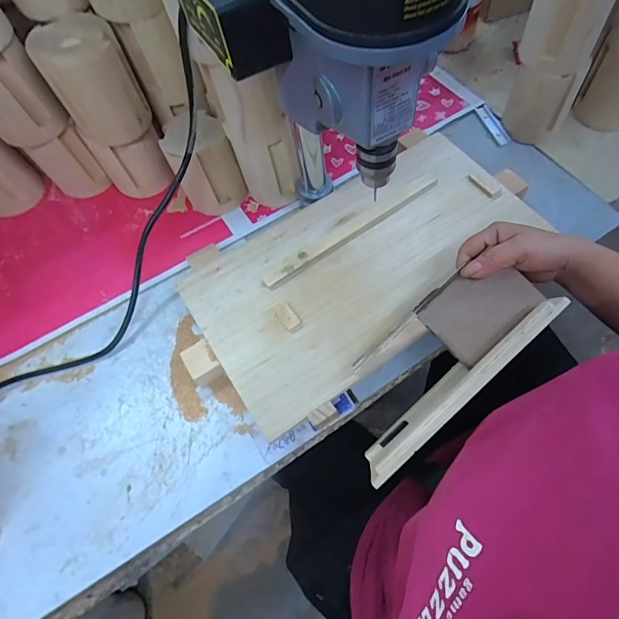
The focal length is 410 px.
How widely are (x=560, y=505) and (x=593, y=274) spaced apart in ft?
0.82

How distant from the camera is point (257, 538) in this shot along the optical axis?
3.243 feet

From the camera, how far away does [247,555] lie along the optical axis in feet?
3.23

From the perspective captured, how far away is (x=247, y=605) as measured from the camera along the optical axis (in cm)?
95.5

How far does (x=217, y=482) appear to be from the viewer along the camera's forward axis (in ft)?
1.34

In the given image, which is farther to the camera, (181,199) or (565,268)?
(181,199)

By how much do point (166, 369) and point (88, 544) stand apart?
0.17 m

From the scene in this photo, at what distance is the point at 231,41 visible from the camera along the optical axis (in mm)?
256

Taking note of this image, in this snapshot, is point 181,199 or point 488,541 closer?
point 488,541

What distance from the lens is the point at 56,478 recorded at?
430 mm

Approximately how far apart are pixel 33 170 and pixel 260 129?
1.082ft

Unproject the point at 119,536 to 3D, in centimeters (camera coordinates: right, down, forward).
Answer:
(-17.2, 20.7, 40.0)

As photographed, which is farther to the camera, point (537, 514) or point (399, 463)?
point (399, 463)

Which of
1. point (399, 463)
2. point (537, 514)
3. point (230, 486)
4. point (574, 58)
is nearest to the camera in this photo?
point (537, 514)

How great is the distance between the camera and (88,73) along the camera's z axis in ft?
1.38

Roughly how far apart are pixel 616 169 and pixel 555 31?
0.20 metres

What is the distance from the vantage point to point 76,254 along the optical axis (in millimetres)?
552

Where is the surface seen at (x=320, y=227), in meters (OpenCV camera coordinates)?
(0.015, -0.098, 0.488)

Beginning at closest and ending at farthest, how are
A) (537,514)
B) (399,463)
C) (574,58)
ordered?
1. (537,514)
2. (399,463)
3. (574,58)

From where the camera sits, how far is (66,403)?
46.6cm

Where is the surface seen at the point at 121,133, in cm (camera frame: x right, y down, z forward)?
(-21.1, -20.1, 48.9)

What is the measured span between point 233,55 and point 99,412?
0.37 m

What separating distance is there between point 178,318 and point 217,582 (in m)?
0.77
